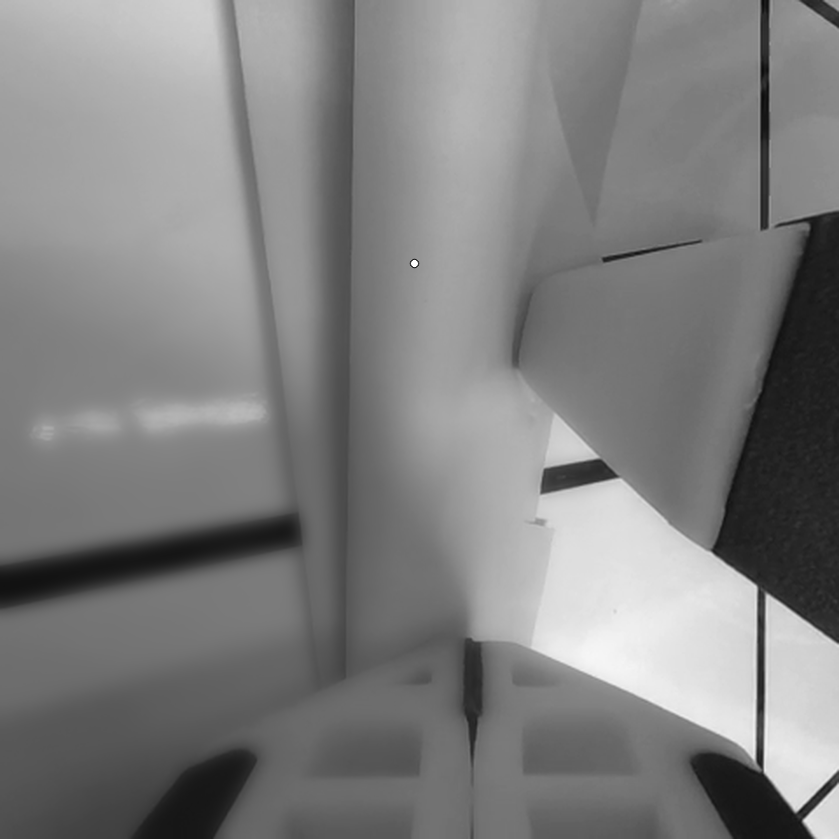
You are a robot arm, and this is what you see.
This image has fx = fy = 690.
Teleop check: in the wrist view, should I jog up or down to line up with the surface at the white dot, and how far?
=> up 5.3 centimeters
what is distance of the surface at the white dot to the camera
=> about 8.0 centimeters
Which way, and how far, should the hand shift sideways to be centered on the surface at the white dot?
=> left 0.7 centimeters
